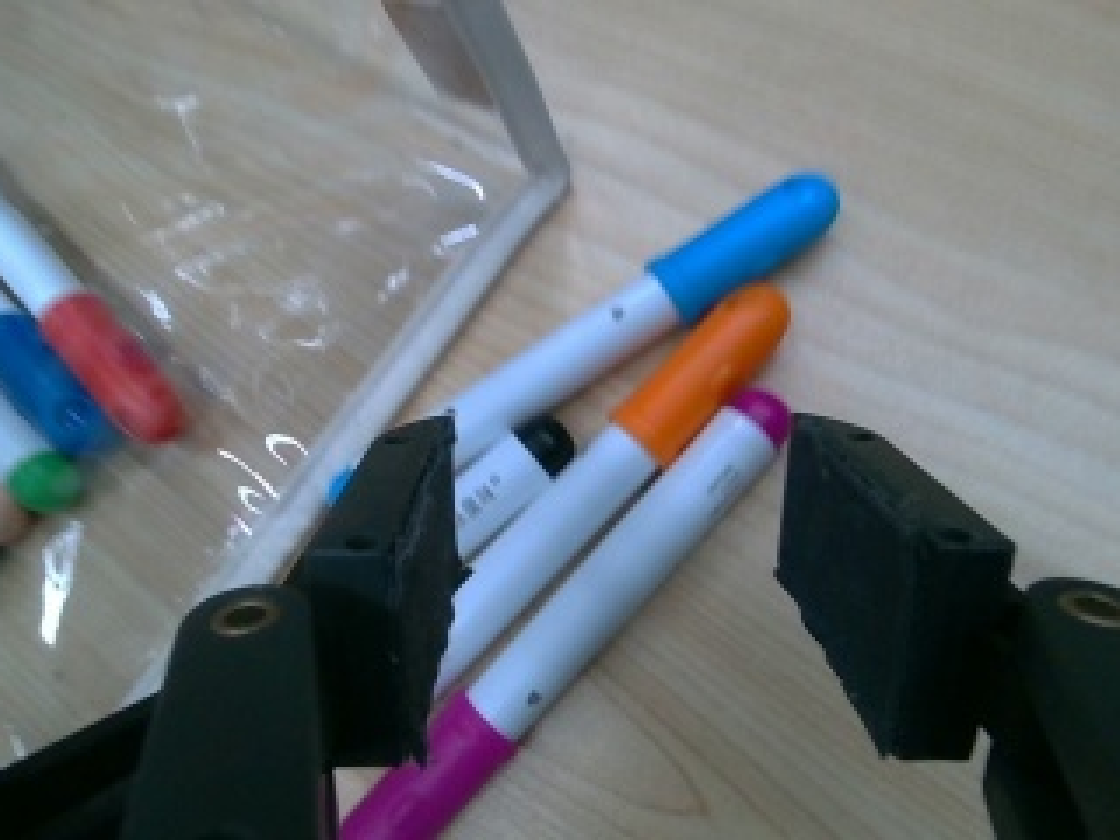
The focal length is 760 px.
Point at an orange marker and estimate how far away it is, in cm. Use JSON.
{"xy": [673, 397], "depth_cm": 16.3}
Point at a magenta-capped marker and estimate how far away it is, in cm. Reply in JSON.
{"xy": [600, 593], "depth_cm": 15.5}
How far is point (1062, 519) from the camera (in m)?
0.159
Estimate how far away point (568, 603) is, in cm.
15.5
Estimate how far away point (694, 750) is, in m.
0.157
